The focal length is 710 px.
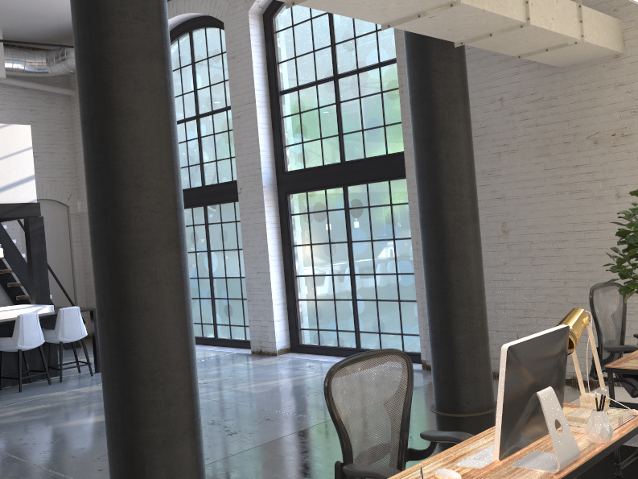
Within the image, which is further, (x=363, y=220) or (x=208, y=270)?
(x=208, y=270)

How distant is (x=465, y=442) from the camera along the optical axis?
2978 mm

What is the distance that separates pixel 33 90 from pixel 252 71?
539 centimetres

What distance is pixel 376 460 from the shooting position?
10.8 ft

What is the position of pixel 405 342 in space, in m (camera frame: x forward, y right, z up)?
(8.63, 1.05, -1.25)

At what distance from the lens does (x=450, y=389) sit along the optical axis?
6.09 m

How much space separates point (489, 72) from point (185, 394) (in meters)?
4.81

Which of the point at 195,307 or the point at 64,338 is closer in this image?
the point at 64,338

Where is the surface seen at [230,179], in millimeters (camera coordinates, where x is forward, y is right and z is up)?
(10803, -1334, 900)

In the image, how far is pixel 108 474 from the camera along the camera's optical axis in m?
5.34

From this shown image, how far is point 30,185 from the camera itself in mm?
10189

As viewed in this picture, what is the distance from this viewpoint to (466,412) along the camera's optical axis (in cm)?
605

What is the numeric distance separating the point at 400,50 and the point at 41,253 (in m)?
5.84

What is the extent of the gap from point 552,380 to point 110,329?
92.2 inches

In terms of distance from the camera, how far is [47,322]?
968 cm

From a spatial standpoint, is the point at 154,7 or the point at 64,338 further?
the point at 64,338

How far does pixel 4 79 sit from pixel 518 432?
12.2 metres

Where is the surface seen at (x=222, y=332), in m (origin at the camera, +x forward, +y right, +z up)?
(11.20, -1.50, -1.45)

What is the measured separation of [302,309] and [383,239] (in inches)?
71.0

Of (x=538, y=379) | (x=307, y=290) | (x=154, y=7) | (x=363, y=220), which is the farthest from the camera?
(x=307, y=290)

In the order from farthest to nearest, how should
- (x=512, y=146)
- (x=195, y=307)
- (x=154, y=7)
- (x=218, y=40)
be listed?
(x=195, y=307) → (x=218, y=40) → (x=512, y=146) → (x=154, y=7)

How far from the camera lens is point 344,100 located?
906cm

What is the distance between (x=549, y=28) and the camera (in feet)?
17.2
